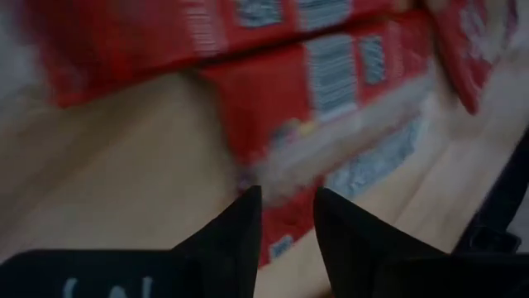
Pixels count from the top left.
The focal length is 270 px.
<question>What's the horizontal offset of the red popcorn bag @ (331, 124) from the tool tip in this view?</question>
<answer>right 2.1 centimetres</answer>
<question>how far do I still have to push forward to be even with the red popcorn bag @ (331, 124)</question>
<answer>2.7 centimetres</answer>
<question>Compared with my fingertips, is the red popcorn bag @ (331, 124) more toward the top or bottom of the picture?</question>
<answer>top</answer>
